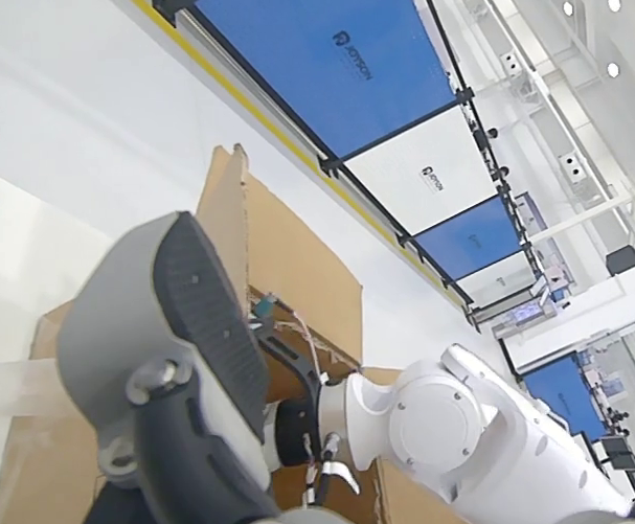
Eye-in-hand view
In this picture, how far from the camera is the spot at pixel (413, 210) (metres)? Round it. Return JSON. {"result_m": 4.09}
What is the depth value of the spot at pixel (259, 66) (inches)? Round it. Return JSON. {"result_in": 107}
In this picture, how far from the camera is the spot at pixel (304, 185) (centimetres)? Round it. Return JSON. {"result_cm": 298}
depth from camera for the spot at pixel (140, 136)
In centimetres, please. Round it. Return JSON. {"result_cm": 183}
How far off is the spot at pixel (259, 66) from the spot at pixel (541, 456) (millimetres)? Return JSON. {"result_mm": 2648}
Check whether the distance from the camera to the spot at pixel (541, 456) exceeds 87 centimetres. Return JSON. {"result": false}
